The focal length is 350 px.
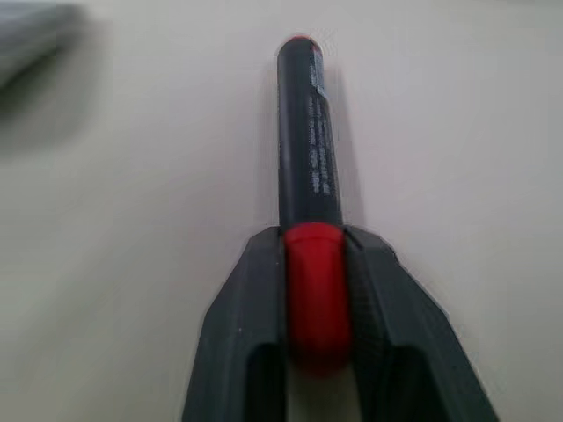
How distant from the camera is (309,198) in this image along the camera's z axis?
3.65 inches

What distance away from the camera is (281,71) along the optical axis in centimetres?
12.4

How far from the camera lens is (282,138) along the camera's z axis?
0.108 metres

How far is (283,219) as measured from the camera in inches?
3.67

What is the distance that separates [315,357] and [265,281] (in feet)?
0.064

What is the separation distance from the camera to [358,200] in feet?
0.366

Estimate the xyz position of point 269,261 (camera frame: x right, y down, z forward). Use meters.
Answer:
(-0.002, 0.010, 0.072)

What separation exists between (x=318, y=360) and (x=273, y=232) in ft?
0.107

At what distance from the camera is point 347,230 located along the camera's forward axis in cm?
8.9

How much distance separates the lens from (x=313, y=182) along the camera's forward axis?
0.314 feet

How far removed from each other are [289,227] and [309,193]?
0.011 metres

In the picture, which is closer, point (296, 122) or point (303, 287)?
point (303, 287)

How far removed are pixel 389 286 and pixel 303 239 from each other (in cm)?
2.4

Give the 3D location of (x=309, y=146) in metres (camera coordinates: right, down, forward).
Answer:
(0.009, -0.019, 0.102)

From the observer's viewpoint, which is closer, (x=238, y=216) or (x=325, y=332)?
(x=325, y=332)

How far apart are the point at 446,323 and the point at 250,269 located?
0.037 meters

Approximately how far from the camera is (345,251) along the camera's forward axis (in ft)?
0.272

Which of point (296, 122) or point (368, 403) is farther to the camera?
point (296, 122)

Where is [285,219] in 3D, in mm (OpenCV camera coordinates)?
(2, 2, 93)

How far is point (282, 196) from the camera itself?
9.8 centimetres

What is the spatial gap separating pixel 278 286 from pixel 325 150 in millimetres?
51
